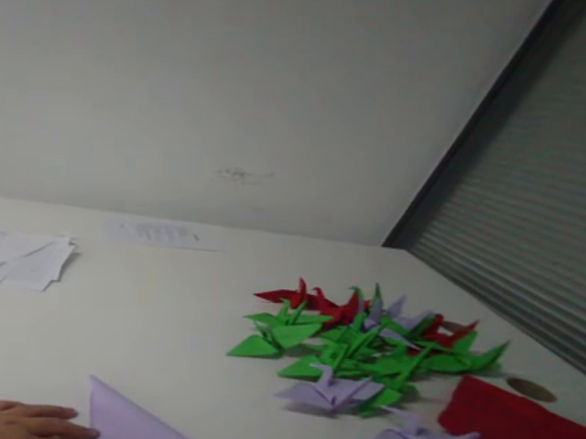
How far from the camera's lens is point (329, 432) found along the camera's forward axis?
0.493 metres

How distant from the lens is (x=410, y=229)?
4.621 feet

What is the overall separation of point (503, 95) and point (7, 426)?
4.460ft

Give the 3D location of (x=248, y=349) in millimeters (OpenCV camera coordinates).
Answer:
(-53, 239, 607)

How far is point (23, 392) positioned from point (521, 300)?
981mm

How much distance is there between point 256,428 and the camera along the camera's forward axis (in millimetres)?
463

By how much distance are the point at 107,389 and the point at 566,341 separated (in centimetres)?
83.4

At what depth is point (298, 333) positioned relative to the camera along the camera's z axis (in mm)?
644

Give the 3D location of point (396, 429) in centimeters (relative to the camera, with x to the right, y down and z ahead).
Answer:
(11.2, 30.9, 52.1)

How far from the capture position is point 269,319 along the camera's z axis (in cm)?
68.1

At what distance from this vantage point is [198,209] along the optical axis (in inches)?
49.06

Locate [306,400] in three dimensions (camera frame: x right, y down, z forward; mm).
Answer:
(22, 287, 532)

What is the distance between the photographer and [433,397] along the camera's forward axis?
2.097 ft

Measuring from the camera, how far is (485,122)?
4.416 ft

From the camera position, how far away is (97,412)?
0.389 metres
